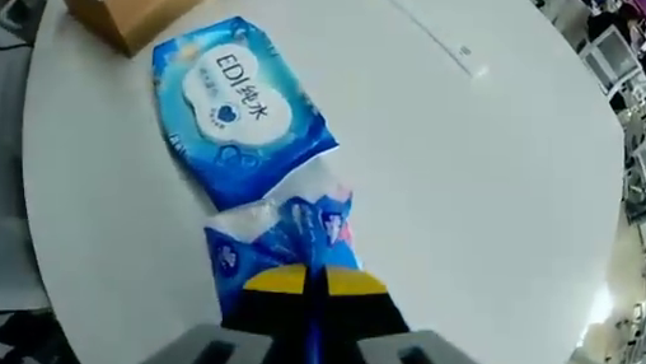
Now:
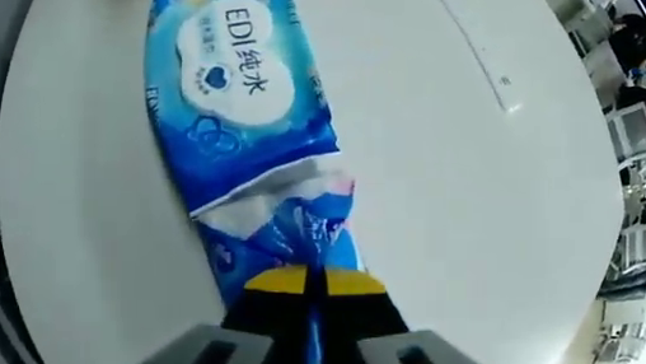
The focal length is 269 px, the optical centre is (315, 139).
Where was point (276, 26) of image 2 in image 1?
[261, 61]
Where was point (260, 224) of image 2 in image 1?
moved
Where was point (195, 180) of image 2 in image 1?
[232, 197]
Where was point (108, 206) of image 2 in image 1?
[156, 246]
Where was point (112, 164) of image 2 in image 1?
[151, 210]
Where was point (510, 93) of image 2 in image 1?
[473, 61]
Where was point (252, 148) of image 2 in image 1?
[269, 160]
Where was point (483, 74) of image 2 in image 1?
[444, 52]
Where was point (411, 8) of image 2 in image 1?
[366, 15]
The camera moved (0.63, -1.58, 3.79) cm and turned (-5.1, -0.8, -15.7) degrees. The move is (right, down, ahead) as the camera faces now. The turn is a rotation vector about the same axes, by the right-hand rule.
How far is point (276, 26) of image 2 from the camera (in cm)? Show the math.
Match in image 1: (261, 61)
Lens distortion: too large to triangulate
Estimated depth ≈ 18.3 cm
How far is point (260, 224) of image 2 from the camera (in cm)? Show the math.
Match in image 1: it moved, so can't triangulate
Estimated depth ≈ 13.0 cm
